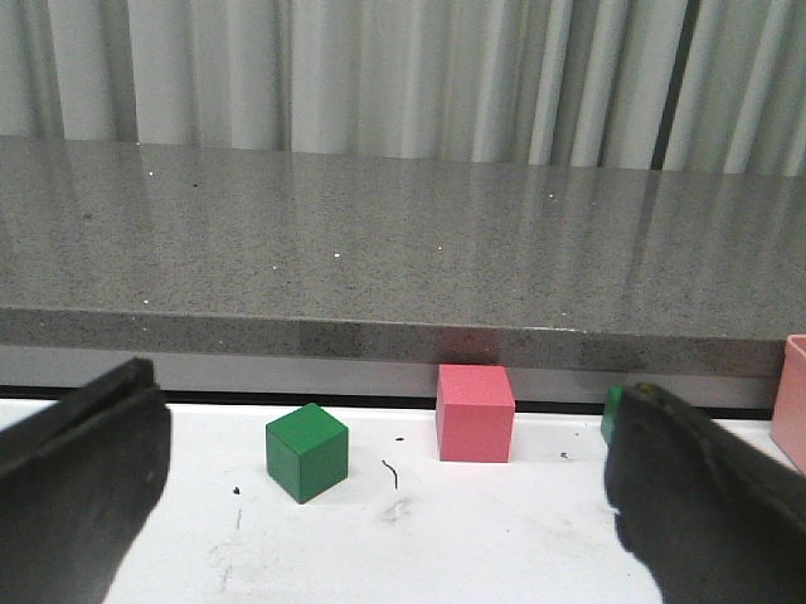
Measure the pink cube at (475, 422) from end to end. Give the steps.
Actual span: about 8.2 cm
Opposite edges: (475, 365), (475, 461)
Apparent span = 461 - 365 = 96 px
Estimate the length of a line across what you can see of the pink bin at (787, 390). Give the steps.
Actual span: about 10.4 cm
Opposite edges: (788, 339), (788, 456)
Apparent span = 456 - 339 = 117 px
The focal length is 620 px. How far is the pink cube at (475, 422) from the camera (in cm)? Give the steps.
Distance from the camera = focal length * actual span / apparent span = 620 * 8.2 / 96 = 53.0 cm
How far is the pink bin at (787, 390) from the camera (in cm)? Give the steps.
Distance from the camera = focal length * actual span / apparent span = 620 * 10.4 / 117 = 55.1 cm
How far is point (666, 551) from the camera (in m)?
0.085
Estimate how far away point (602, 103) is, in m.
1.078
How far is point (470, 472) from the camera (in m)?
0.522
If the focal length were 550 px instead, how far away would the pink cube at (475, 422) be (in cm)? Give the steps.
Distance from the camera = focal length * actual span / apparent span = 550 * 8.2 / 96 = 47.0 cm
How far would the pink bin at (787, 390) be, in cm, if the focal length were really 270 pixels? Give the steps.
Distance from the camera = focal length * actual span / apparent span = 270 * 10.4 / 117 = 24.0 cm
